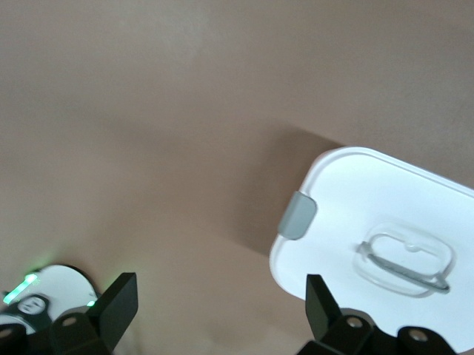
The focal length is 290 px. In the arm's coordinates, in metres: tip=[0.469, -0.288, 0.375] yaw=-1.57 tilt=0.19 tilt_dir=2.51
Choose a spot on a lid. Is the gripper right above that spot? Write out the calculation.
Lid: pixel (374, 223)
Spot straight below the gripper: (257, 163)
Offset right in the image ~ 0.163 m
Offset up in the image ~ -0.051 m
Image right, in the arm's axes = (cos(yaw), sin(yaw)) = (cos(-1.57), sin(-1.57)) = (0.001, -1.000)
Image up, in the arm's axes = (-sin(yaw), cos(yaw)) = (1.000, 0.001)
Move = offset right * image right + offset up * image up = 0.163 * (0.001, -1.000) + (-0.051) * (1.000, 0.001) = (-0.051, -0.163) m
New position = tip + move = (0.469, -0.288) + (-0.051, -0.163) = (0.418, -0.451) m
Distance to move = sqrt((-0.051)**2 + (-0.163)**2) = 0.171 m
Lined up (within 0.02 m)? 0.171 >= 0.02, so no
